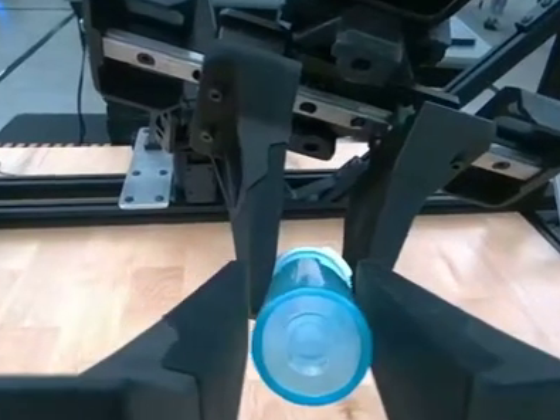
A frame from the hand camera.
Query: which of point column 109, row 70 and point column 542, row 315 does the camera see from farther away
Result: Of point column 109, row 70 and point column 542, row 315, the one farther from the camera is point column 542, row 315.
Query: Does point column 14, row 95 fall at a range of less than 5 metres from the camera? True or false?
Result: true
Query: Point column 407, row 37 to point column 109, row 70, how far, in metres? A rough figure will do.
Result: Measured in 3D, the distance from point column 407, row 37 to point column 109, row 70 is 0.11 metres.
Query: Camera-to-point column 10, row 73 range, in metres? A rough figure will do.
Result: Relative to the camera, point column 10, row 73 sits at a depth of 3.24 metres.
